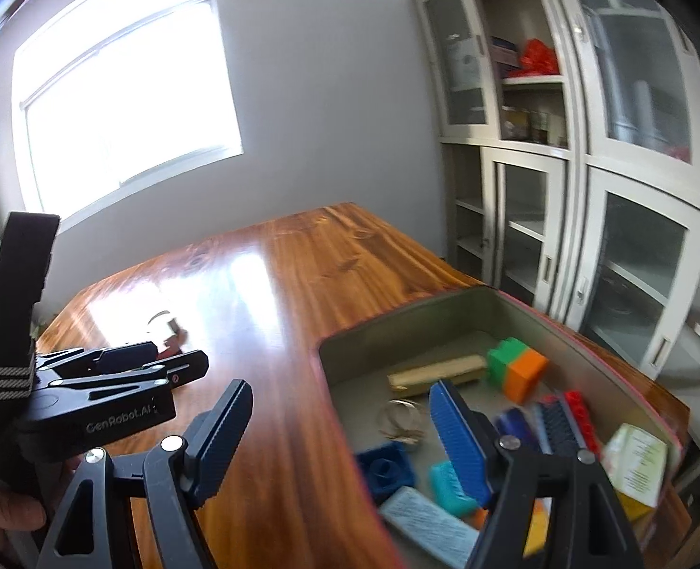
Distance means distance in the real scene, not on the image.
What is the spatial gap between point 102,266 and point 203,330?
1366 mm

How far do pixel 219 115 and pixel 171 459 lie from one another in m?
1.488

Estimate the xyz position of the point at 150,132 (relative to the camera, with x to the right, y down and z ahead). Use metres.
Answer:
(-0.964, -0.776, 1.058)

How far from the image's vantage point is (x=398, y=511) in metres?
0.124

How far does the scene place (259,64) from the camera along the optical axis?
1.002 meters

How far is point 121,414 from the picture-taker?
0.279 ft

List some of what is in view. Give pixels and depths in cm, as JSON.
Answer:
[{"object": "tin", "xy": [442, 310], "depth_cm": 26.0}, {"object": "black comb", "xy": [558, 422], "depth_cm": 14.1}]

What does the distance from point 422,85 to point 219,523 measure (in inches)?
65.69

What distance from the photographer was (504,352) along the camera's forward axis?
0.210m

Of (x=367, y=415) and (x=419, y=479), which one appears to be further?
(x=367, y=415)

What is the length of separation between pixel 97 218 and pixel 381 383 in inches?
62.96

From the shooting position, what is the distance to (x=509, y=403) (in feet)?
0.657

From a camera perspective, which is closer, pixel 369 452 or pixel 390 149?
pixel 369 452

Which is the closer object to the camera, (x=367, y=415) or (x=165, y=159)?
(x=367, y=415)

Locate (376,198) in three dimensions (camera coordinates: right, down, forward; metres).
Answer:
(0.134, -0.429, 1.427)

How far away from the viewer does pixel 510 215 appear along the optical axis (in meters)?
1.115

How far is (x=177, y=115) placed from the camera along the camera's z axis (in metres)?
1.066

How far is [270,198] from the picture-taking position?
51.07 inches
